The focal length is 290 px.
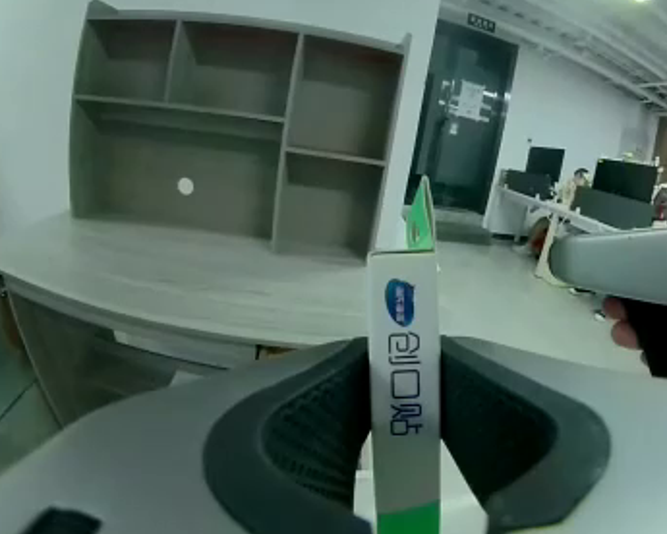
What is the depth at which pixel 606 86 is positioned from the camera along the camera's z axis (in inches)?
103.42

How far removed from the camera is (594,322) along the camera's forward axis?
1.835m

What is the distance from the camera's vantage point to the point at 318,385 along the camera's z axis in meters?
0.088

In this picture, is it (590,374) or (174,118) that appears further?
(174,118)

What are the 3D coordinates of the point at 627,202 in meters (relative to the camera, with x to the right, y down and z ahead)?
(2.205, -0.379, 1.502)

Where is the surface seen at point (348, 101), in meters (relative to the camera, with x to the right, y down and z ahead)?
(0.030, -0.442, 0.704)

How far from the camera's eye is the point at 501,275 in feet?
8.505

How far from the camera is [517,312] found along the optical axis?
198.6cm

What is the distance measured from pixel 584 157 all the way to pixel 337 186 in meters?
4.569

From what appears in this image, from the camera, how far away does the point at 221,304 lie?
1.790 ft

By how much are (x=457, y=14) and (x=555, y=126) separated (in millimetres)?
2158

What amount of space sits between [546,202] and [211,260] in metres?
3.071

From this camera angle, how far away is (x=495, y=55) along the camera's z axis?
269.3 centimetres

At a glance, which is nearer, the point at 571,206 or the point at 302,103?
the point at 302,103

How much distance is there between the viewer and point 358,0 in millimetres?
581

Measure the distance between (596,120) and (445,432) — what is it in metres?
5.191

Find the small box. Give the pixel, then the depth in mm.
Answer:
(405,387), 105 mm

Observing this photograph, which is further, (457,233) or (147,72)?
(457,233)
